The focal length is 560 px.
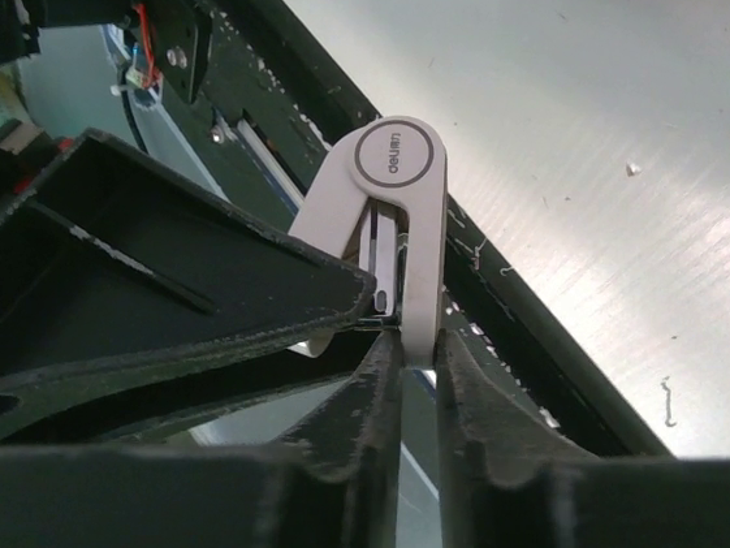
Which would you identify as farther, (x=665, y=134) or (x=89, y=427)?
(x=665, y=134)

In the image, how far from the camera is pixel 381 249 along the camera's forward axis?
13.7 cm

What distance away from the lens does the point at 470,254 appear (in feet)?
0.84

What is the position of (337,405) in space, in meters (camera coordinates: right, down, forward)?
(-0.004, 0.022, 0.095)

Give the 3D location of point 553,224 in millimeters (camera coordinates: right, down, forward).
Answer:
(74, -19, 211)

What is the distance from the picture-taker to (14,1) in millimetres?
341

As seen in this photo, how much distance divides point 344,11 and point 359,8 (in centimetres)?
1.1

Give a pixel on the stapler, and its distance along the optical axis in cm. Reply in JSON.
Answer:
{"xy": [397, 202], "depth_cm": 13.4}

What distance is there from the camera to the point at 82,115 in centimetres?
60.8

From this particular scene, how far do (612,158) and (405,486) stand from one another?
0.27 m

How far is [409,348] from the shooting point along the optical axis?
132 mm

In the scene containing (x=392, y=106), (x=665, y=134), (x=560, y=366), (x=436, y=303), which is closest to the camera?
(x=436, y=303)

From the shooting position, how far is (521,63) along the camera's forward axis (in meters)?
0.20

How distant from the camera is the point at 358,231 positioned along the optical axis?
0.14 metres

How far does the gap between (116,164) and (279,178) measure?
208mm

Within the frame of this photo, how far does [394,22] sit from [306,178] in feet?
0.38

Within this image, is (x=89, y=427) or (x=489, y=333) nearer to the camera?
(x=89, y=427)

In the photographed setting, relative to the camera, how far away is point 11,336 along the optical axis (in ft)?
0.44
